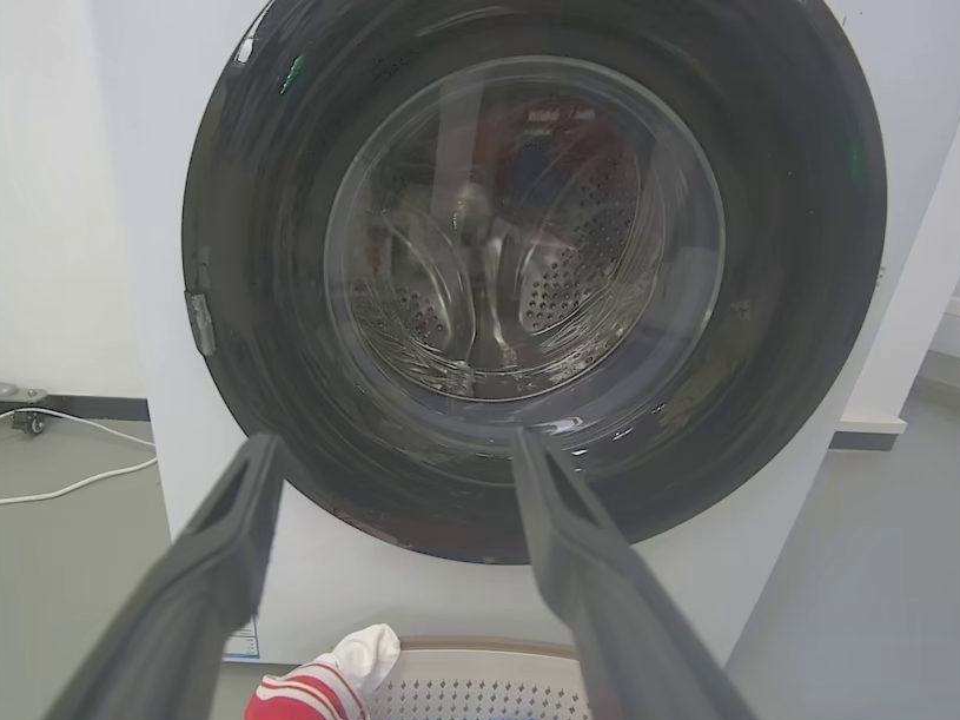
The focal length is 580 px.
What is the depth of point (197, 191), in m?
0.39
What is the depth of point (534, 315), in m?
0.51
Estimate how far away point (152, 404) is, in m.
0.50
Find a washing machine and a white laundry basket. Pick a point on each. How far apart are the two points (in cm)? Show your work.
Washing machine: at (504, 216), depth ≈ 46.0 cm
White laundry basket: at (468, 685), depth ≈ 56.5 cm
Gap across the image ≈ 42.5 cm
Depth gap = 56.5 - 46.0 = 10.5 cm
Distance = √(gap across the image² + depth gap²) = √(42.5² + 10.5²) = 43.8 cm
